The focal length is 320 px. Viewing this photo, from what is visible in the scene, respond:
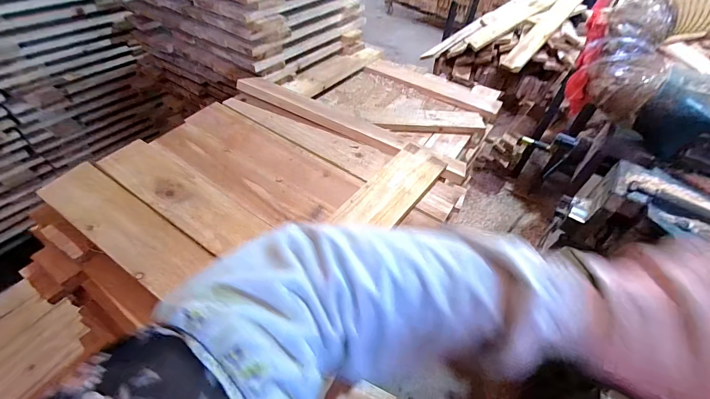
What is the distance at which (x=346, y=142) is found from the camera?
0.610 metres

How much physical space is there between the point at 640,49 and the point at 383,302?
913 mm

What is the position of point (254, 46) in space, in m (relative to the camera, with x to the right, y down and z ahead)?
(-0.229, -0.347, 0.734)

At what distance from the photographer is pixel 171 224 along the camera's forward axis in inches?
18.03

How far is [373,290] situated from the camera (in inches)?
8.21

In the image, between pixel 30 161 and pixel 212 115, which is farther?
pixel 30 161

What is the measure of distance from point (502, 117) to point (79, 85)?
1.845 m

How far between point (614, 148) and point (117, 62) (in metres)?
1.557

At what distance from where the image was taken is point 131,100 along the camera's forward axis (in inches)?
47.25

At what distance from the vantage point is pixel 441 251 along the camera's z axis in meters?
0.224

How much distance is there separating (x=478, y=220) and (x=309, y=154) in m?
1.363

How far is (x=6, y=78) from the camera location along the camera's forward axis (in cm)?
80.7

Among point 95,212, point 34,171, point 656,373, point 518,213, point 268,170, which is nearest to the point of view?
point 656,373

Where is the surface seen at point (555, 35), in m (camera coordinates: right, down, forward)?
(0.883, -0.724, 1.423)

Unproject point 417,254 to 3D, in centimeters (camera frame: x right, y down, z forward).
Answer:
(4.2, 3.7, 21.9)

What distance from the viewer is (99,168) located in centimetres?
48.1

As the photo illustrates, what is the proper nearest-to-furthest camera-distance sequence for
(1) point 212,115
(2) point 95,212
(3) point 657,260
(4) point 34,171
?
(3) point 657,260 < (2) point 95,212 < (1) point 212,115 < (4) point 34,171

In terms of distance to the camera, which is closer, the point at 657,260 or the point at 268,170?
the point at 657,260

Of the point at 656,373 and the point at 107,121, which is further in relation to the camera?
the point at 107,121

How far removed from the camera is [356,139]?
616mm

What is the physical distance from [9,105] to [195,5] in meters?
0.511

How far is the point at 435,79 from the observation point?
1.027 m

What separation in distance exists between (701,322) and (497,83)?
1.597 meters
